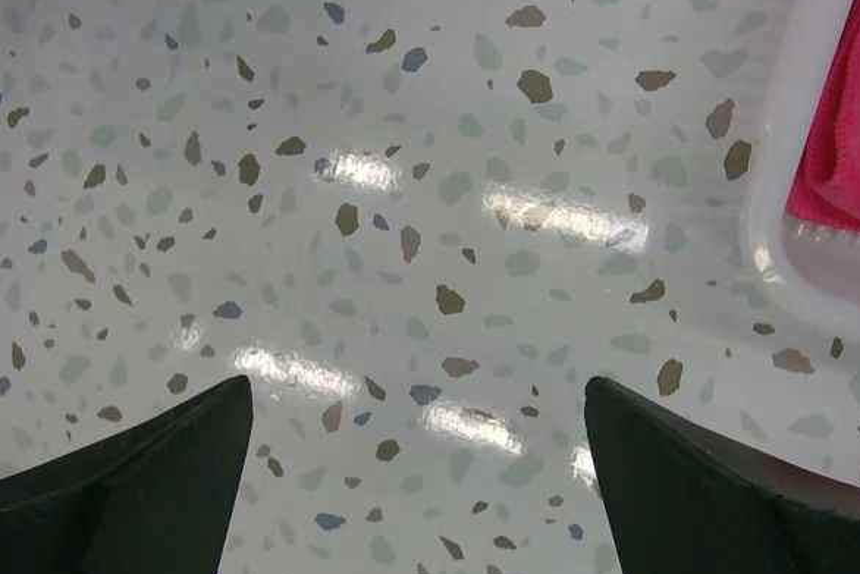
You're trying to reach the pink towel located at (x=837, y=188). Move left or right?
right
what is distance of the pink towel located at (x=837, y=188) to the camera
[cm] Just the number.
25.4
